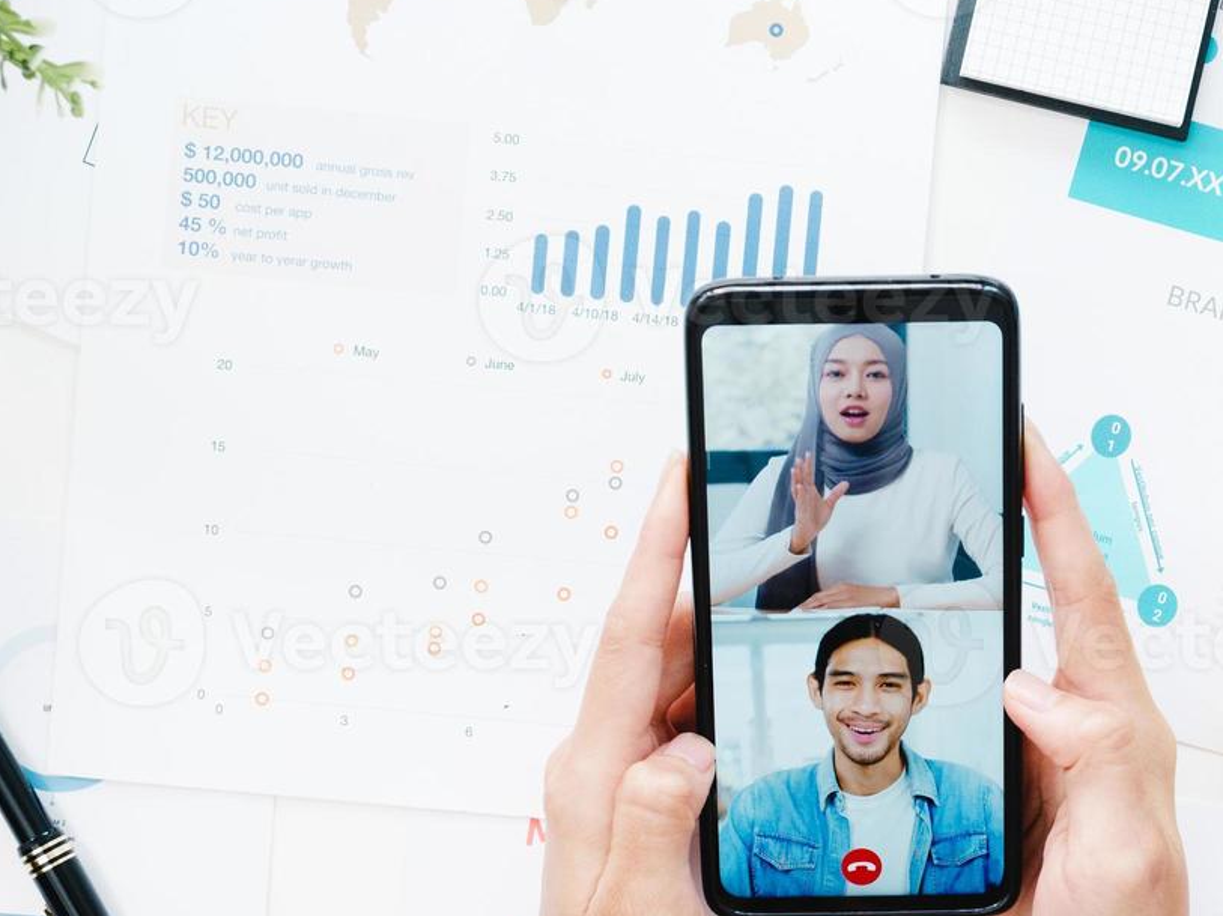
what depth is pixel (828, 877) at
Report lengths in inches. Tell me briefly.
The range from the camera to pixel (828, 877) is 16.9 inches.
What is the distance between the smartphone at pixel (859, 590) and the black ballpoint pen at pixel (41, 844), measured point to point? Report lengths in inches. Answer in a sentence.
The direct distance between the smartphone at pixel (859, 590) and the black ballpoint pen at pixel (41, 844) works out to 8.9 inches.
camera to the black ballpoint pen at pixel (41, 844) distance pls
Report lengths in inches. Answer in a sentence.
In this image, the depth of the black ballpoint pen at pixel (41, 844) is roughly 18.2 inches.
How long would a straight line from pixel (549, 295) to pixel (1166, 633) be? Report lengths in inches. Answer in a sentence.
The real-world distance between pixel (549, 295) and pixel (1166, 633) is approximately 7.3 inches.
